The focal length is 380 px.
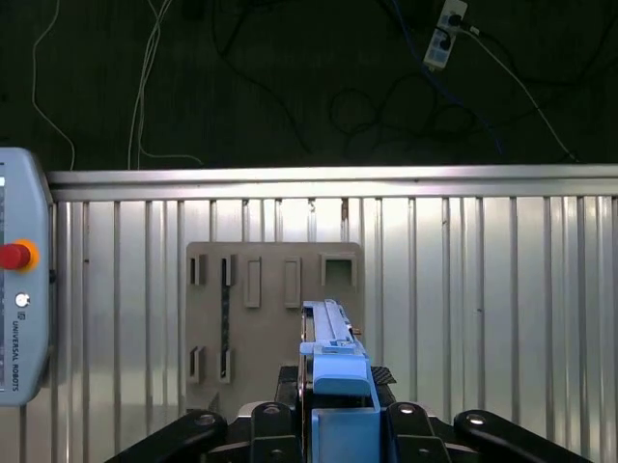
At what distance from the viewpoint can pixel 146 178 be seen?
465mm

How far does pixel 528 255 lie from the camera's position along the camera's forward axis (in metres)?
0.451

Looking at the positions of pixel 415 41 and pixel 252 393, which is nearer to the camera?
pixel 252 393

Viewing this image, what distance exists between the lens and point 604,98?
1.266 metres

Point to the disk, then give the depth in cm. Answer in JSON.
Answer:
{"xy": [335, 370], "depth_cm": 13.2}

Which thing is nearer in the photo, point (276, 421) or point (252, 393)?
point (276, 421)

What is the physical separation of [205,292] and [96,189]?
188mm

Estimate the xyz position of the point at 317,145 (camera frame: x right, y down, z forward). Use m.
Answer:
(0.033, -0.312, 1.298)

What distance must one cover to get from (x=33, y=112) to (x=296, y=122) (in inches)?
37.34

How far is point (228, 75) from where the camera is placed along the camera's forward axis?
1.316 m

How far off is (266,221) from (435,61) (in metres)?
1.111

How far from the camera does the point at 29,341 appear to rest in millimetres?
427

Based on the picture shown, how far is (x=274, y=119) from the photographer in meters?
1.306

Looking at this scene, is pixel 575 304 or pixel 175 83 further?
pixel 175 83

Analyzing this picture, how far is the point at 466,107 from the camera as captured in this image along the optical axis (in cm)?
127.8

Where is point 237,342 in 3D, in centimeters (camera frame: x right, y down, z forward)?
(-8.3, 12.5, 45.0)

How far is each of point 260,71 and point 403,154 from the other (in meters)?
0.565

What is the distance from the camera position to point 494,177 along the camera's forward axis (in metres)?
0.451

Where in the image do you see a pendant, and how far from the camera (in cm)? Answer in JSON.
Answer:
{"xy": [19, 319], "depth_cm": 42.8}
